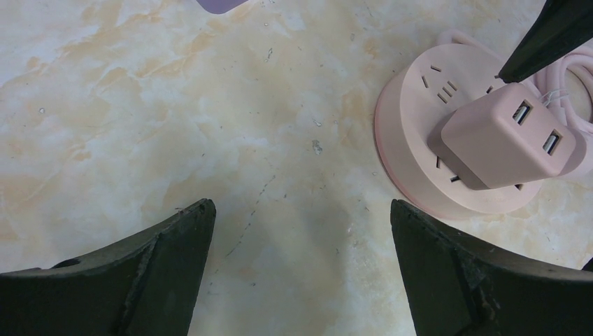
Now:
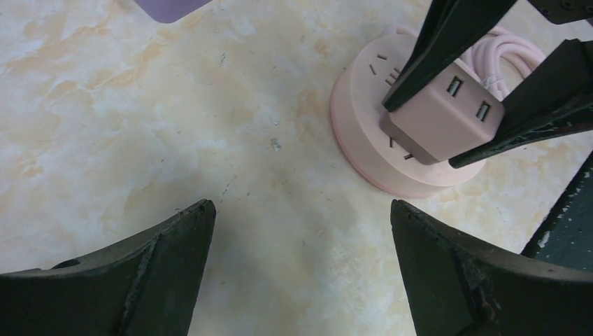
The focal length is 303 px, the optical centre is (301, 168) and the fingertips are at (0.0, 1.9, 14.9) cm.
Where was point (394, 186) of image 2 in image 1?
[432, 206]
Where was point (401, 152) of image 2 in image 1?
[448, 174]
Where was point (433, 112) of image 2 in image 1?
[493, 137]
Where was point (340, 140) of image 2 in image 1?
[384, 148]
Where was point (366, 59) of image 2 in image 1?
[418, 69]
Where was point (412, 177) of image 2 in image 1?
[455, 200]
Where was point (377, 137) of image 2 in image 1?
[423, 153]
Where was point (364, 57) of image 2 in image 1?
[417, 66]
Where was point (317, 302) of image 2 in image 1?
[345, 315]
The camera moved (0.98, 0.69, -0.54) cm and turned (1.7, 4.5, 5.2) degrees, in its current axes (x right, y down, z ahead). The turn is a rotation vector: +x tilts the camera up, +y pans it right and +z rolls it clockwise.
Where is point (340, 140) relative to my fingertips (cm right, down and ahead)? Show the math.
Same point in image 1: (384, 148)
Lens distortion: small
With the camera's turn undone = (384, 148) rotated by (-1.7, -4.5, -5.2) degrees = (357, 151)
Disparity in x = 357 - 340 = 17 px
Pixels from centre = 357 - 301 = 56 px
Depth = (focal length * move right - pixels from centre * move ahead) / disparity = (303 * 0.98 - 56 * (-0.54)) / 17 = (296.94 - (-30.24)) / 17 = 327.18 / 17 = 19.2 cm
Right of the camera = (x - centre x) * depth / focal length = (340 - 301) * 19.2 / 303 = 2.5 cm
Down from the camera = (y - centre y) * depth / focal length = (140 - 168) * 19.2 / 303 = -1.8 cm
Offset = (right, down, depth) - fingertips = (2.5, -1.8, 19.2) - (0.0, 1.9, 14.9) = (2.5, -3.7, 4.3) cm
Is that point where the fingertips would close? no
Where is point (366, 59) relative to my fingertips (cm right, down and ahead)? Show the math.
Same point in image 1: (418, 69)
Lens distortion: too large to triangulate
Depth ≈ 18.6 cm
Right of the camera = (x - centre x) * depth / focal length = (366 - 301) * 18.6 / 303 = 4.0 cm
Down from the camera = (y - centre y) * depth / focal length = (59 - 168) * 18.6 / 303 = -6.7 cm
Offset = (right, down, depth) - fingertips = (4.0, -6.7, 18.6) - (0.0, 1.9, 14.9) = (4.0, -8.6, 3.7) cm
Is that point where the fingertips would close? no
